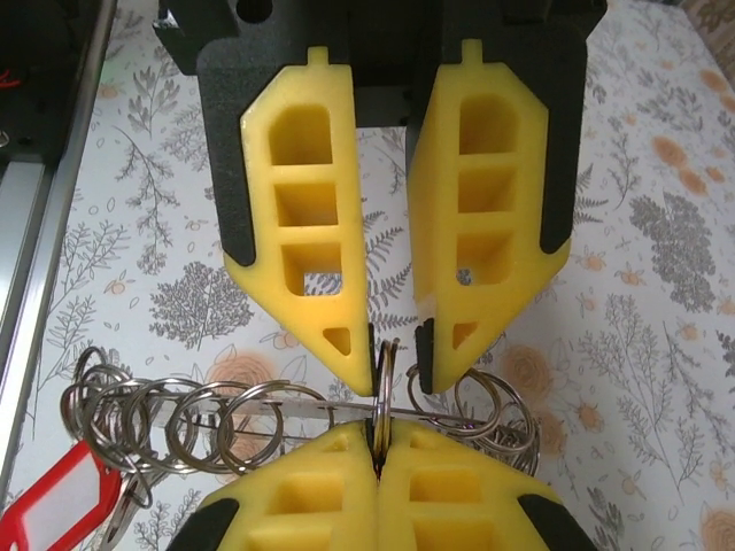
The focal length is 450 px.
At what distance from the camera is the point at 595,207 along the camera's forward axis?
16.13 inches

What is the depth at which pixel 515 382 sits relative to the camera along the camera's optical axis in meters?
0.313

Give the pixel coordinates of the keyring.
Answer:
(384, 385)

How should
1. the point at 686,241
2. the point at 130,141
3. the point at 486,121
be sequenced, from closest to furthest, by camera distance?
the point at 486,121 → the point at 130,141 → the point at 686,241

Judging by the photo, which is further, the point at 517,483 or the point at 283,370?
the point at 283,370

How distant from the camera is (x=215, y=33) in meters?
0.092

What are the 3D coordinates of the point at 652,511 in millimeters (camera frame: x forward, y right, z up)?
(294, 187, -157)

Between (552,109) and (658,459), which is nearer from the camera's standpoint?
(552,109)

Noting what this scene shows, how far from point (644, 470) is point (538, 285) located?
0.301 m

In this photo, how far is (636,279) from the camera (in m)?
0.381

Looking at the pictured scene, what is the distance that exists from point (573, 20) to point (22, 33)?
367 mm

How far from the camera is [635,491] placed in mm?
297

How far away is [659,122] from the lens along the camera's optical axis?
19.40 inches

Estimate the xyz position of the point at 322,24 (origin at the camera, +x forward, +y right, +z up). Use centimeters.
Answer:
(7.7, -0.8, 4.3)

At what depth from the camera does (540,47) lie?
0.255ft

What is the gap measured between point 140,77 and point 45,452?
285mm

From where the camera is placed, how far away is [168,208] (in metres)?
0.315

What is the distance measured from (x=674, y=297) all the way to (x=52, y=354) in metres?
0.464
